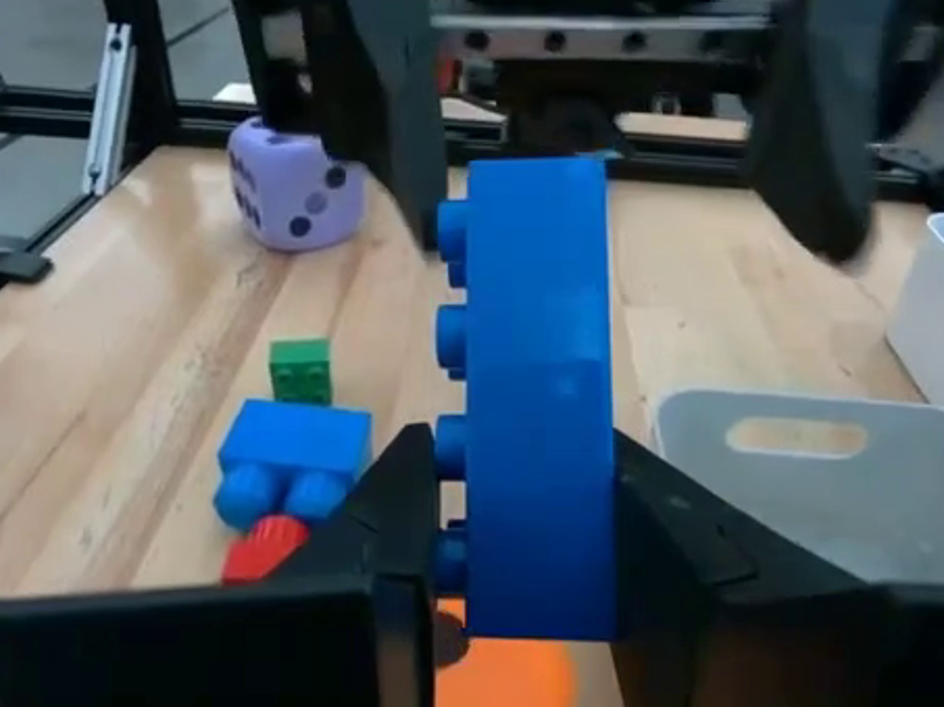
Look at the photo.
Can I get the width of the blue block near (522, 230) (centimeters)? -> 1.9 centimeters
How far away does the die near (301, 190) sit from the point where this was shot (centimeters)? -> 46.6 centimeters
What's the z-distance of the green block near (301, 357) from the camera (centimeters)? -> 35.2 centimeters
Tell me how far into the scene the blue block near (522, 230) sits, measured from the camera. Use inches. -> 3.5 inches
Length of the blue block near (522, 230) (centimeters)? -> 6.1 centimeters
